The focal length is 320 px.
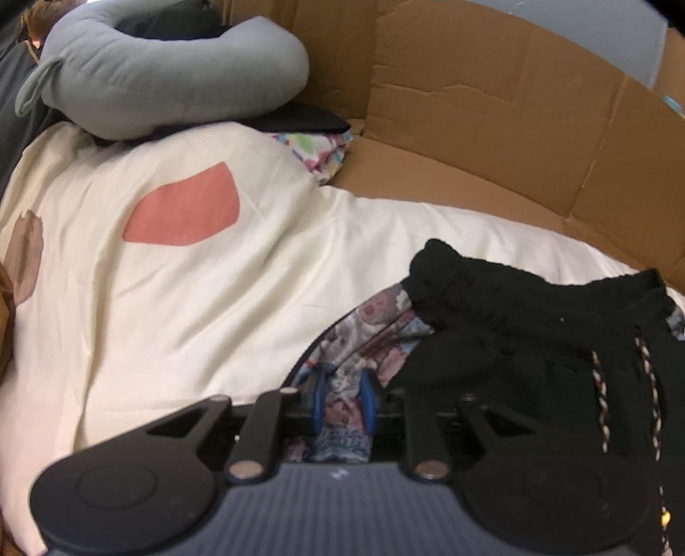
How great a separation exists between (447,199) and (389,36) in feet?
0.73

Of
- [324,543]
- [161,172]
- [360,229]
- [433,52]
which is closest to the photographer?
[324,543]

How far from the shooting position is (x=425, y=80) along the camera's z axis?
0.31 metres

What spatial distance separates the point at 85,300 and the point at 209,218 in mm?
98

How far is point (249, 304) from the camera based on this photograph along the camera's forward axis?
0.18m

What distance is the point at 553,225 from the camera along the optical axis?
0.32 m

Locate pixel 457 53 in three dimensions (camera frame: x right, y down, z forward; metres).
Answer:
(0.140, -0.285, 0.263)

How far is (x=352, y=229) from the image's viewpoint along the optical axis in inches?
9.20

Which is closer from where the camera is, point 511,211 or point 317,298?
point 317,298

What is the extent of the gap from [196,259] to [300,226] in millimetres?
79

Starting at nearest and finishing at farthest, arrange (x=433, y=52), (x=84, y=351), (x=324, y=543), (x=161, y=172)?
(x=324, y=543) < (x=84, y=351) < (x=161, y=172) < (x=433, y=52)

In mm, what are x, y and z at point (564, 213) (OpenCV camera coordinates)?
(305, -113, 330)

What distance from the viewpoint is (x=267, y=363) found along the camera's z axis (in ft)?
0.54

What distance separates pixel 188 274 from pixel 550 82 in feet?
1.33

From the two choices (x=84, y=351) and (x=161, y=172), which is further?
(x=161, y=172)

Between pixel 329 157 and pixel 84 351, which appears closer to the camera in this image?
pixel 84 351

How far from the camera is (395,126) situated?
0.38 meters

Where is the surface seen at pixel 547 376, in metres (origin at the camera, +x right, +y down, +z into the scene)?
(0.123, 0.047, 0.150)

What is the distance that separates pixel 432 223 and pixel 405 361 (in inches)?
5.43

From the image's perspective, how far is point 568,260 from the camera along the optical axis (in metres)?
0.24

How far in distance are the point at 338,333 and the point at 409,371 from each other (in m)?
0.04

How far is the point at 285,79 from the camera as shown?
246 millimetres

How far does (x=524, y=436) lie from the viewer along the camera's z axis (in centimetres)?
6.3
